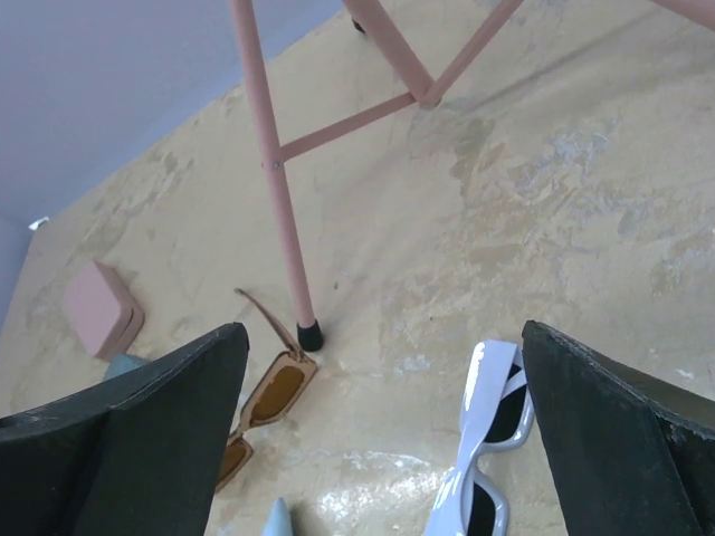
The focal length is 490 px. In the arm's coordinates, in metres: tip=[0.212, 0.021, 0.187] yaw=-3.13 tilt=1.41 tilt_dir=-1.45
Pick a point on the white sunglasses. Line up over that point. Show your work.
White sunglasses: at (483, 447)
Going straight down, the gripper lands at: (552, 459)
Gap right in the image ≈ -0.037 m
Gap up in the image ≈ 0.009 m
Image right, in the arm's axes = (cos(yaw), sin(yaw)) = (cos(-3.13), sin(-3.13)) = (-1.000, -0.012)
Image up, in the arm's axes = (-sin(yaw), cos(yaw)) = (0.012, -1.000)
Move = gap right × image right + gap up × image up = -0.037 × (-1.000, -0.012) + 0.009 × (0.012, -1.000) = (0.037, -0.009) m
Goal = tip + move = (0.212, 0.021) + (0.037, -0.009) = (0.249, 0.012) m
Distance to move = √(0.037² + (-0.009)²) = 0.038 m
Lined up to begin with (within 0.02 m)? 0.038 ≥ 0.02, so no
